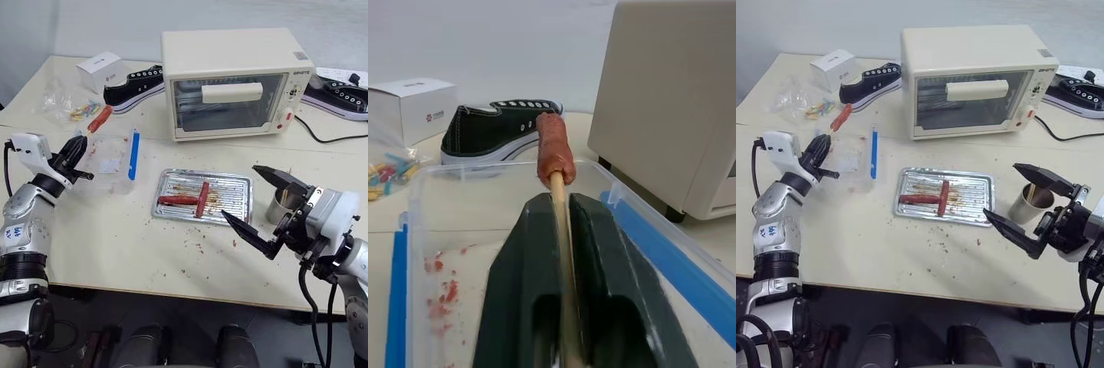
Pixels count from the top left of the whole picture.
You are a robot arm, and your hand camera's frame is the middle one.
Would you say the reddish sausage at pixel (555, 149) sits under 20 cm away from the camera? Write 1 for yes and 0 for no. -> 1
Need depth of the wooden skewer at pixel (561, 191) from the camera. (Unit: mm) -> 104
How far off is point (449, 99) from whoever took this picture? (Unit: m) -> 0.464
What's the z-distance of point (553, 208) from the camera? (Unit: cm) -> 8.1
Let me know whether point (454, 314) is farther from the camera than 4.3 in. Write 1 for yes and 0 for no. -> 1
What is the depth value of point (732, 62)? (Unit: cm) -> 22.9
